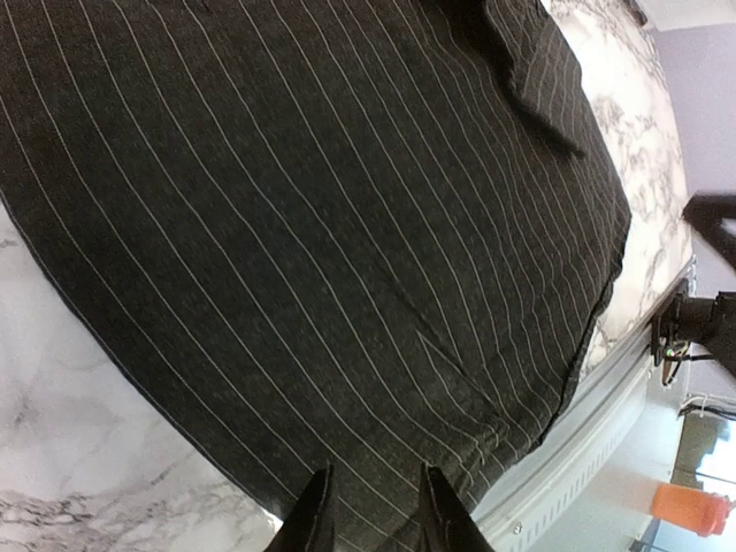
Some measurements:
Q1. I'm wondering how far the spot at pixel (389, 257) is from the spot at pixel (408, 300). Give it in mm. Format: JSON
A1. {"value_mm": 20}

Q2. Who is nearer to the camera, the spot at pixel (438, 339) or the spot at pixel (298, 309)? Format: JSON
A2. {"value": "spot at pixel (298, 309)"}

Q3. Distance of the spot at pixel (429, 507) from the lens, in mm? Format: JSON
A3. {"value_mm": 73}

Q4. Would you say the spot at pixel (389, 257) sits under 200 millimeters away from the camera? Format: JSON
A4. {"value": true}

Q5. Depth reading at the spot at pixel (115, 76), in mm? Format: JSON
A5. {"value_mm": 90}

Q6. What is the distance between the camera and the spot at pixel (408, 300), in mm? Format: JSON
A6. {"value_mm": 157}

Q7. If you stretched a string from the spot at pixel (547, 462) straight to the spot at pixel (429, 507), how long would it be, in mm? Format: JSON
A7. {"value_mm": 230}

